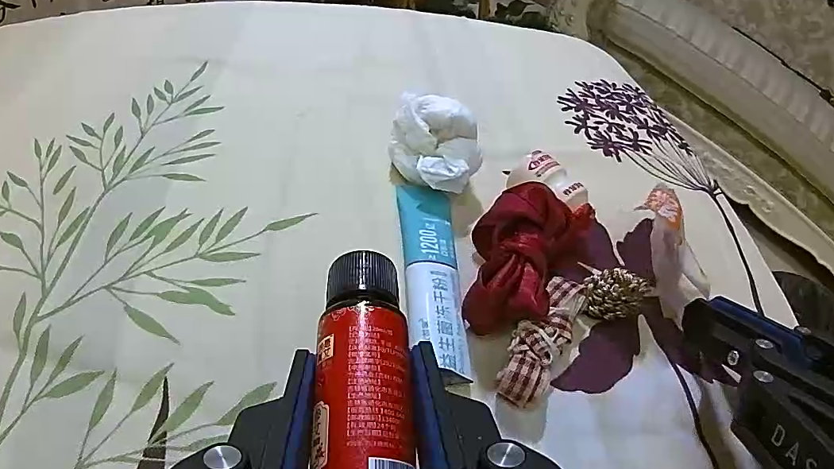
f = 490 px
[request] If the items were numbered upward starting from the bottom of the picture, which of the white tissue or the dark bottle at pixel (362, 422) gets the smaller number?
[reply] the dark bottle
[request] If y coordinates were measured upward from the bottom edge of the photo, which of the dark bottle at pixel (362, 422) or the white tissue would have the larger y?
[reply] the white tissue
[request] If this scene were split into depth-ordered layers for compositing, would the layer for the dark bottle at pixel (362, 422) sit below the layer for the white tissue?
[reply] no
